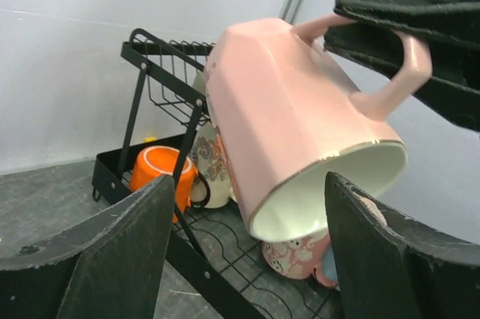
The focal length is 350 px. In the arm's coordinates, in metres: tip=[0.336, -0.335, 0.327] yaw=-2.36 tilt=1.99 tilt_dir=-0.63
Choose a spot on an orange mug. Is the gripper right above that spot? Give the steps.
Orange mug: at (156, 159)
Going straight down, the gripper lands at: (249, 182)
Error right in the picture: about -0.077 m
Error up in the picture: about 0.304 m
Picture right, in the arm's axes = (cos(yaw), sin(yaw)) = (cos(-2.36), sin(-2.36)) = (-0.710, -0.704)
Picture up, in the arm's axes = (-sin(yaw), cos(yaw)) = (0.704, -0.710)
Move = error right * picture right + error up * picture up = -0.077 * (-0.710, -0.704) + 0.304 * (0.704, -0.710) = (0.269, -0.162) m
Target = tip + move = (0.336, -0.335) + (0.269, -0.162) = (0.605, -0.497) m
Length of the move = sqrt(0.269^2 + (-0.162)^2) = 0.314 m
Lined up (within 0.02 m)? 0.314 >= 0.02, so no
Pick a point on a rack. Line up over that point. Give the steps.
Rack: at (266, 303)
Going straight down, the gripper lands at: (249, 182)
Error right in the picture: about 0.119 m
Error up in the picture: about 0.199 m (as if seen from straight overhead; perspective puts the point's pixel below the landing spot)
Picture right, in the arm's axes = (cos(yaw), sin(yaw)) = (cos(-2.36), sin(-2.36)) = (-0.710, -0.704)
Picture up, in the arm's axes = (-sin(yaw), cos(yaw)) = (0.704, -0.710)
Move = error right * picture right + error up * picture up = 0.119 * (-0.710, -0.704) + 0.199 * (0.704, -0.710) = (0.056, -0.225) m
Target = tip + move = (0.336, -0.335) + (0.056, -0.225) = (0.392, -0.560) m
Length of the move = sqrt(0.056^2 + (-0.225)^2) = 0.232 m
Lined up to begin with (within 0.02 m)? 0.232 >= 0.02, so no
